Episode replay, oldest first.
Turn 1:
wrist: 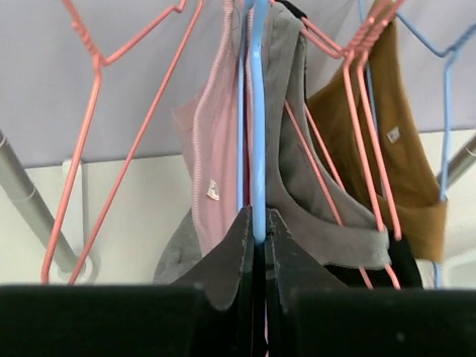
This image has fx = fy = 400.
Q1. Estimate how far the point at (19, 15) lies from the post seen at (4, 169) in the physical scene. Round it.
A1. 8 in

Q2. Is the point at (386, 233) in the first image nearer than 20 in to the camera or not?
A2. Yes

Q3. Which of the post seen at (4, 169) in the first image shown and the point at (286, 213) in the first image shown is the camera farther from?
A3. The point at (286, 213) in the first image shown

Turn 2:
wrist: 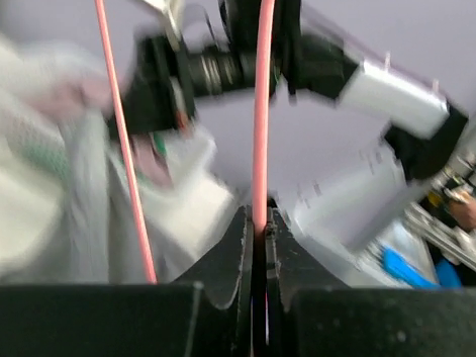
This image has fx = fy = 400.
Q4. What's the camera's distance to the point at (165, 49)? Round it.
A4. 15 in

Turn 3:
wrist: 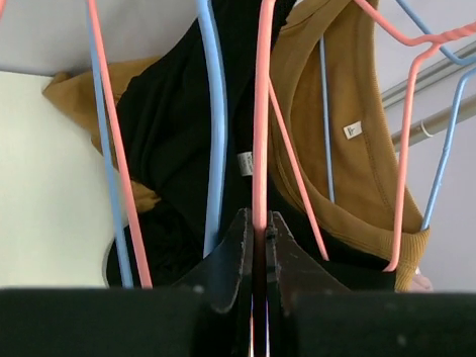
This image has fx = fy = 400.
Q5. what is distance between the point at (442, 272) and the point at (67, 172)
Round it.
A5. 29 in

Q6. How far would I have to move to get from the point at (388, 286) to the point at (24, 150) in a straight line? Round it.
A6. 17 in

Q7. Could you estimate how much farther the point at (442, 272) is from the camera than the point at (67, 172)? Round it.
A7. 12 in

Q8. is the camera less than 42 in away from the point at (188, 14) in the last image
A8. Yes

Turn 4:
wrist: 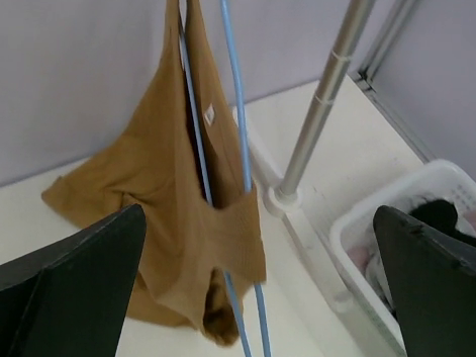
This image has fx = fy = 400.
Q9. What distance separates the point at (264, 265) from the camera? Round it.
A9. 9 in

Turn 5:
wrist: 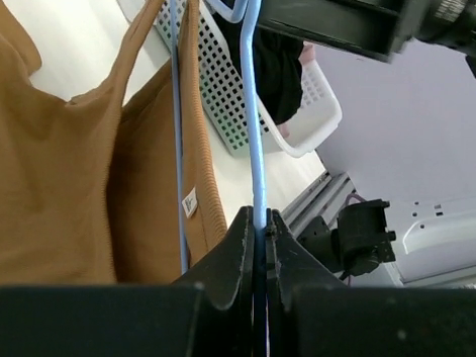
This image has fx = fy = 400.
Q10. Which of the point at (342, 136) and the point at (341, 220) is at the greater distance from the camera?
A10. The point at (342, 136)

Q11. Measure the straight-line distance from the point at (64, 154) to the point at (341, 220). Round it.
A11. 14 in

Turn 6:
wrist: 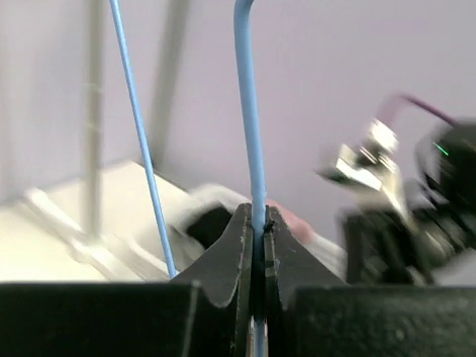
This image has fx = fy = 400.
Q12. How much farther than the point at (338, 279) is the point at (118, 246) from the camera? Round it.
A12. 27 in

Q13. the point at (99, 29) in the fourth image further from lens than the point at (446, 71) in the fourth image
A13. No

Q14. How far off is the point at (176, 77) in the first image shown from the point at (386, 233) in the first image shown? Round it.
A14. 15 in

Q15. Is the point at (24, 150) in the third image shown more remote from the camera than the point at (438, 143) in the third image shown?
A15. No

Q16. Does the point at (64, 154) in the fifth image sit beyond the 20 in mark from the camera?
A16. No

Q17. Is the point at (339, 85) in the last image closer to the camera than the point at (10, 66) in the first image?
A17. No

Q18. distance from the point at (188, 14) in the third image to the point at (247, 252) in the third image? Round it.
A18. 17 in

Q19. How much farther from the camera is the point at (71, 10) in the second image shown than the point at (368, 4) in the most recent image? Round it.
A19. 8 in

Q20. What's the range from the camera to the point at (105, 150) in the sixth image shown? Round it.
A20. 37 in

